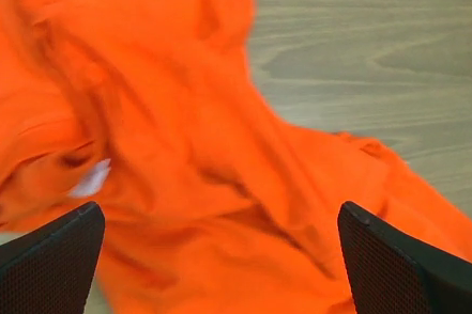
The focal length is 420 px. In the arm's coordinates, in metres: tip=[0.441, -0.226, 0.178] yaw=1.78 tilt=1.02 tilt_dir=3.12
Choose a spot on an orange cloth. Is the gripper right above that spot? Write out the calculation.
Orange cloth: pixel (89, 63)
Where the gripper would land: (159, 207)
Gap right in the picture: about -0.044 m
Gap up in the picture: about 0.094 m
Picture right, in the arm's axes = (cos(yaw), sin(yaw)) = (cos(1.78), sin(1.78)) = (-0.208, 0.978)
Picture up, in the arm's axes = (-sin(yaw), cos(yaw)) = (-0.978, -0.208)
Move = gap right * picture right + gap up * picture up = -0.044 * (-0.208, 0.978) + 0.094 * (-0.978, -0.208) = (-0.083, -0.063) m
Target = tip + move = (0.441, -0.226) + (-0.083, -0.063) = (0.358, -0.289) m
Distance to move = sqrt((-0.083)^2 + (-0.063)^2) = 0.104 m
Lined up (within 0.02 m)? 0.104 >= 0.02, so no
